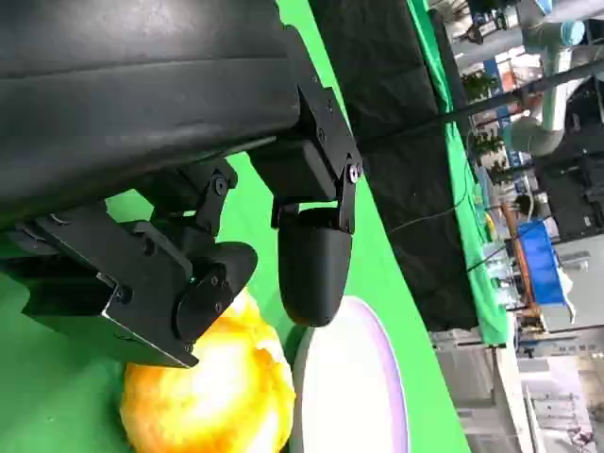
### Does the gap between the lens and the spot at (60, 342) exceed 2 inches? (yes/no)
yes

### Does the spot at (578, 371) fall at a range of less than 120 inches from the camera? (yes/no)
no

### ok so the spot at (510, 338) and the spot at (470, 192), which one is further away from the camera in this shot
I think the spot at (510, 338).

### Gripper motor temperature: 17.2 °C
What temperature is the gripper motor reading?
The gripper motor is reading 17.2 °C.

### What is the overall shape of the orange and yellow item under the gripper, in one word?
Round

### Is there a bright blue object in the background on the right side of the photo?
Yes, there is a bright blue object in the background on the right.

### Figure out whether the bread at (216, 396) or the plate at (354, 387) is nearer the camera.
The bread is nearer.

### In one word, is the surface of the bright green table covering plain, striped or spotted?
Plain

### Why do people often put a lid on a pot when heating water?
A lid keeps heat in, so the water boils faster.

